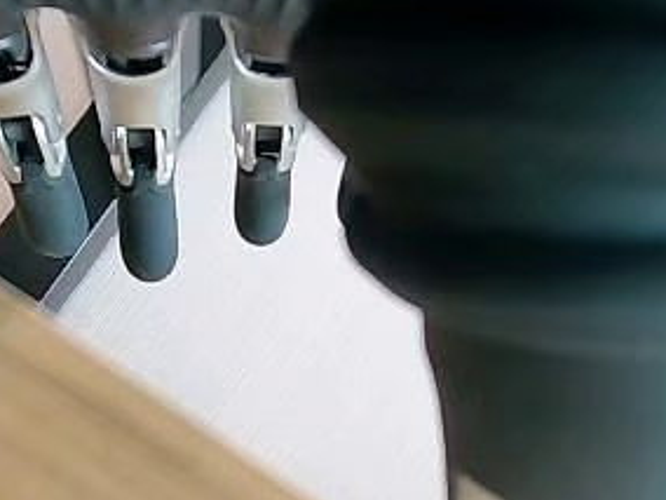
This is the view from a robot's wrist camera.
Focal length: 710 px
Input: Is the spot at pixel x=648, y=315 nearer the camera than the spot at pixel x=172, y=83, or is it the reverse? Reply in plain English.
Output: The spot at pixel x=648, y=315 is closer.
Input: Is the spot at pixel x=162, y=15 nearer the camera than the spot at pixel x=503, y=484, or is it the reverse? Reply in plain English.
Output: The spot at pixel x=503, y=484 is closer.
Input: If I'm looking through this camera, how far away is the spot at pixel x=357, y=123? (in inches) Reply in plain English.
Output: It's 2.1 inches away.
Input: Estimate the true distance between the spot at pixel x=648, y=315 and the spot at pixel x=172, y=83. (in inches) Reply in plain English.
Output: approx 3.8 inches
